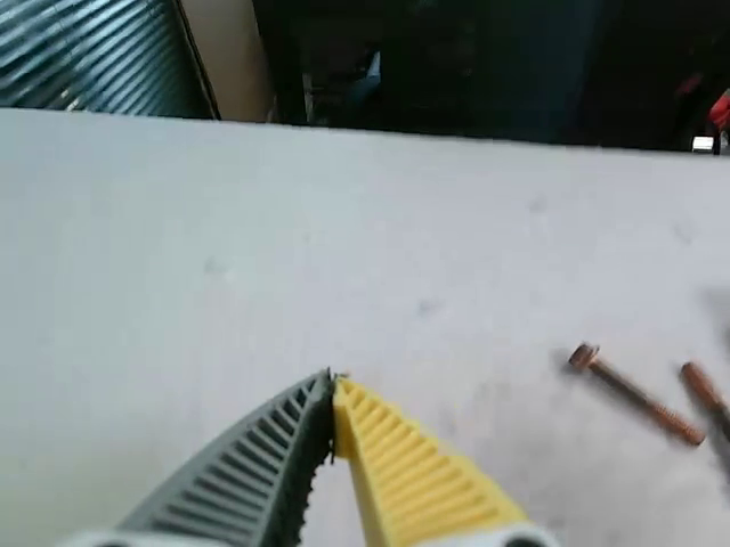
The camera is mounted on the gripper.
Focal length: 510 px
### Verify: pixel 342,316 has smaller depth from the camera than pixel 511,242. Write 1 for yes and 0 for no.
1

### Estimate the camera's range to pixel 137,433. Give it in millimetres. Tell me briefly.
The depth is 267 mm.

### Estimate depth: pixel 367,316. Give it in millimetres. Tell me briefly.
That's 326 mm.

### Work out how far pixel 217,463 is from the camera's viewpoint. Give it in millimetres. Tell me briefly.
91 mm, roughly.

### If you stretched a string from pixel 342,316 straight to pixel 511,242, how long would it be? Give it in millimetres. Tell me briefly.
Straight line: 144 mm.

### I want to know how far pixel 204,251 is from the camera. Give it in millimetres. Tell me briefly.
Approximately 369 mm.

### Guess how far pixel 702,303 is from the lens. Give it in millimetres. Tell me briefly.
I'd estimate 340 mm.

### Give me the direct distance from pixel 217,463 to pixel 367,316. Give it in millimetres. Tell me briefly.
roughly 237 mm

